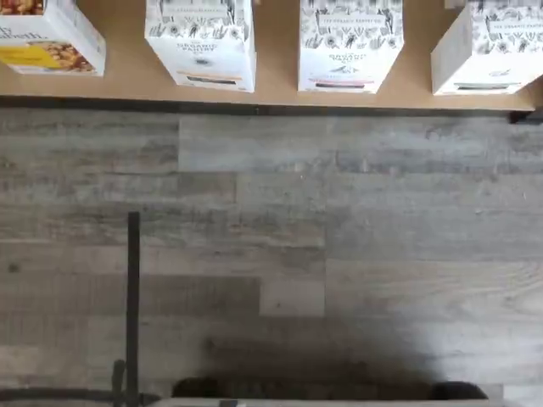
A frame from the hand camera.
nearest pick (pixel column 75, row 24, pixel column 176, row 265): pixel column 75, row 24
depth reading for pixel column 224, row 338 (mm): 829
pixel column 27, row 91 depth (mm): 791
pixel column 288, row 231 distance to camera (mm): 840
